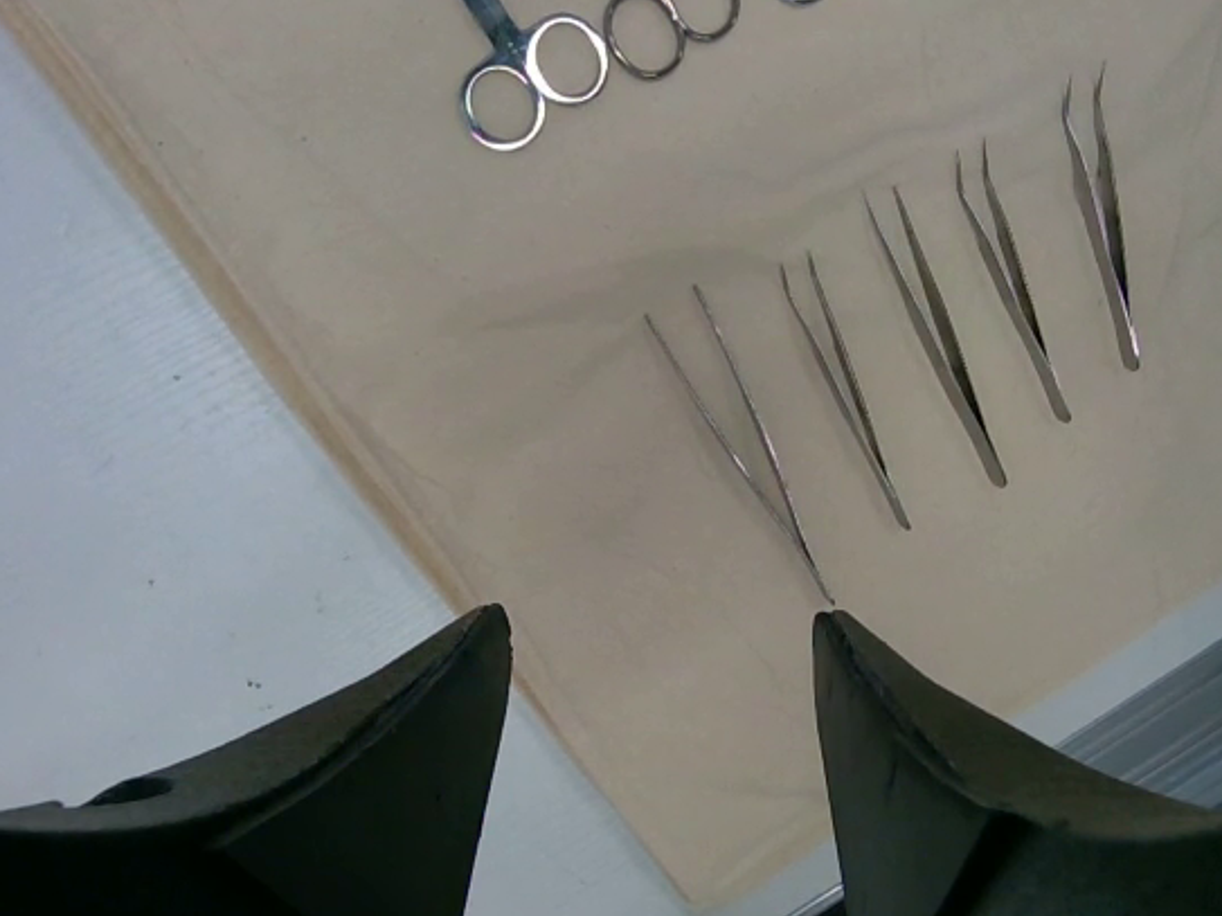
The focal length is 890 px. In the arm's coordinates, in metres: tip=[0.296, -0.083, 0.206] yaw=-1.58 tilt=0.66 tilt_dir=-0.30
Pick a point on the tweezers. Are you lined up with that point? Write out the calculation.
Tweezers: at (791, 525)
Going straight down, the gripper lands at: (578, 442)
Offset right in the image ≈ 0.084 m
Offset up in the image ≈ -0.037 m
Image right, in the arm's axes = (cos(yaw), sin(yaw)) = (cos(-1.58), sin(-1.58)) = (-0.009, -1.000)
Image up, in the arm's axes = (-sin(yaw), cos(yaw)) = (1.000, -0.009)
Move = offset right * image right + offset up * image up = 0.084 * (-0.009, -1.000) + (-0.037) * (1.000, -0.009) = (-0.038, -0.084) m
Target = tip + move = (0.296, -0.083) + (-0.038, -0.084) = (0.258, -0.167) m
Distance to move = sqrt((-0.038)^2 + (-0.084)^2) = 0.092 m
Lined up (within 0.02 m)? 0.092 >= 0.02, so no
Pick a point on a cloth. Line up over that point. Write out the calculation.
Cloth: at (444, 295)
Going straight down, the gripper lands at: (578, 442)
Offset right in the image ≈ -0.045 m
Offset up in the image ≈ 0.054 m
Image right, in the arm's axes = (cos(yaw), sin(yaw)) = (cos(-1.58), sin(-1.58)) = (-0.009, -1.000)
Image up, in the arm's axes = (-sin(yaw), cos(yaw)) = (1.000, -0.009)
Move = offset right * image right + offset up * image up = -0.045 * (-0.009, -1.000) + 0.054 * (1.000, -0.009) = (0.054, 0.045) m
Target = tip + move = (0.296, -0.083) + (0.054, 0.045) = (0.350, -0.038) m
Distance to move = sqrt(0.054^2 + 0.045^2) = 0.070 m
Lined up already (within 0.02 m)? 0.070 >= 0.02, so no
